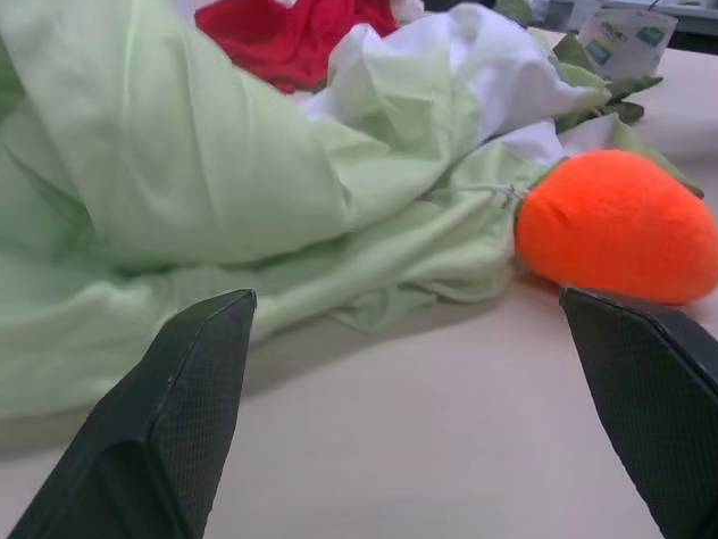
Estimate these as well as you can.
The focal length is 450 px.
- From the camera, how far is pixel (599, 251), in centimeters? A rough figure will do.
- 20 centimeters
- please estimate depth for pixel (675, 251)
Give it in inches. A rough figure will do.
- 7 inches
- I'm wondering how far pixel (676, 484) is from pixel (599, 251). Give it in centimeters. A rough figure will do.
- 15 centimeters
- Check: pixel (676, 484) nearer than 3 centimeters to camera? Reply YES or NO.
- NO
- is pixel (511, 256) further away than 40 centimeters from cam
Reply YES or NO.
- NO
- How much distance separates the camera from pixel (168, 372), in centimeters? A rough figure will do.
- 6 centimeters
